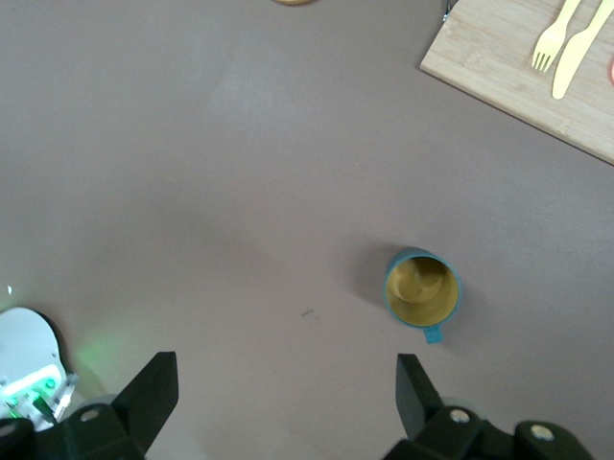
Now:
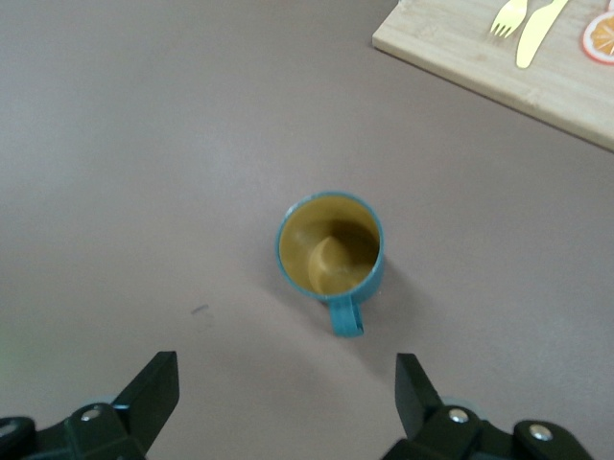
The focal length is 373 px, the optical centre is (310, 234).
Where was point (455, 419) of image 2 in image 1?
on the gripper
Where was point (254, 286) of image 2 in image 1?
[346, 292]
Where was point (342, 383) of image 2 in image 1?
[420, 353]
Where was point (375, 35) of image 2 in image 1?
[423, 63]
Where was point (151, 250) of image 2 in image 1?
[256, 270]
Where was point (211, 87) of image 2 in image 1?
[271, 116]
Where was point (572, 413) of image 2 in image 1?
[573, 359]
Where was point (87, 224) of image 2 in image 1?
[194, 252]
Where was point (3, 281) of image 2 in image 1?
[138, 301]
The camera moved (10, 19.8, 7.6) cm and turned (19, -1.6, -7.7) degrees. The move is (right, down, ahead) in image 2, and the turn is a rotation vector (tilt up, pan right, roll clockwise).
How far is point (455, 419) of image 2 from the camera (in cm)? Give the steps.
Match in image 1: it moves with the camera, so can't triangulate
Depth by eye ≈ 10.3 cm
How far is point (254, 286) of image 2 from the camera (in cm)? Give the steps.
Match in image 1: (346, 292)
Lens distortion: small
With the camera's turn undone = (346, 292) rotated by (-19, 1.6, 7.7) degrees = (343, 437)
Disparity in y = 437 − 286 = 151 px
Pixels from centre = 437 − 234 = 203 px
Depth = (focal length × move down − pixels from centre × move ahead) / disparity = (373 × 19.8 − 203 × 7.6) / 151 = (7385.4 − 1542.8) / 151 = 5842.6 / 151 = 38.7 cm
